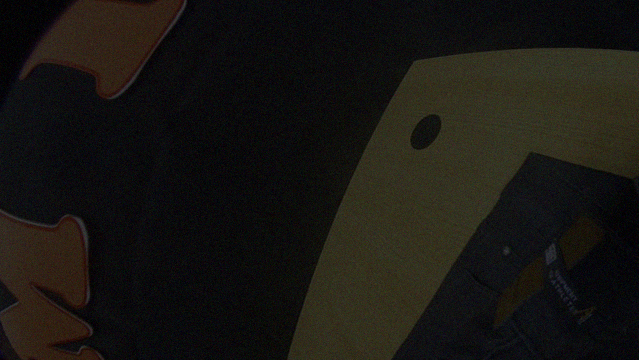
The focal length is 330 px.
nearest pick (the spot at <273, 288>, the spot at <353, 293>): the spot at <353, 293>
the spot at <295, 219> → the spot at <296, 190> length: 5.3 cm
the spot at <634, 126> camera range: 15.2 cm
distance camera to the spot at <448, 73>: 42.3 cm
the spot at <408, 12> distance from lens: 47.6 cm
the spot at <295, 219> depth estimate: 50.9 cm
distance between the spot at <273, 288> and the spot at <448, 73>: 47.2 cm
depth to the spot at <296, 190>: 49.8 cm
